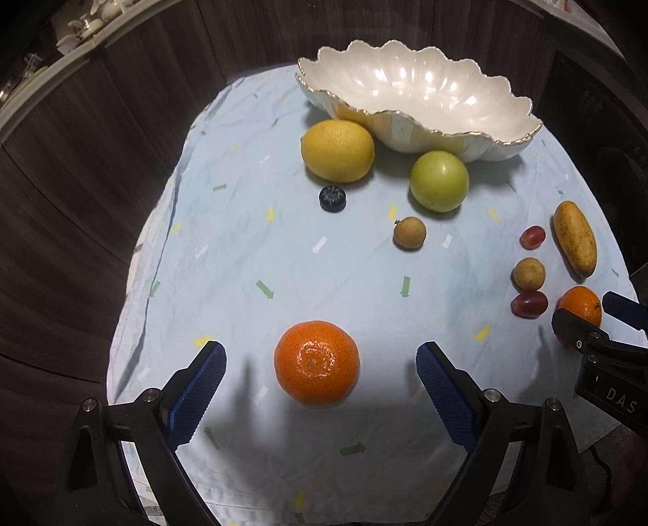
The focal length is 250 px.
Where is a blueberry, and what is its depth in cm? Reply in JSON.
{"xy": [331, 196], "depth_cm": 18.5}
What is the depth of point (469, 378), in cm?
7.5
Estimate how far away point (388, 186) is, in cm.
19.8
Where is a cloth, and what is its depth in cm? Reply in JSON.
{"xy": [239, 231], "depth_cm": 18.9}
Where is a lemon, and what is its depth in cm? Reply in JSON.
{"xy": [338, 152], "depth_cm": 16.7}
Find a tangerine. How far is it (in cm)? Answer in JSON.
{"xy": [316, 357], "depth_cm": 11.4}
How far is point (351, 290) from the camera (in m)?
0.162
